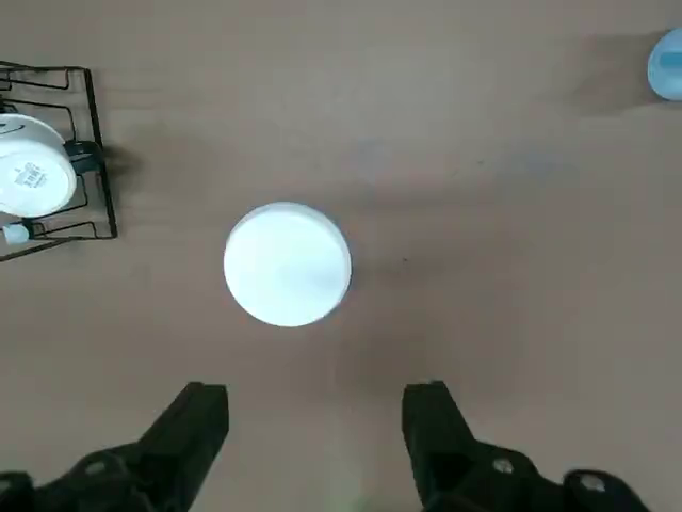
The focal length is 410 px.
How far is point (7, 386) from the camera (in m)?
0.679
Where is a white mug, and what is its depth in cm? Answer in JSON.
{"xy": [36, 170], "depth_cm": 43.1}
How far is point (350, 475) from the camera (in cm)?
69.2
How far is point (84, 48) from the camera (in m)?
0.528
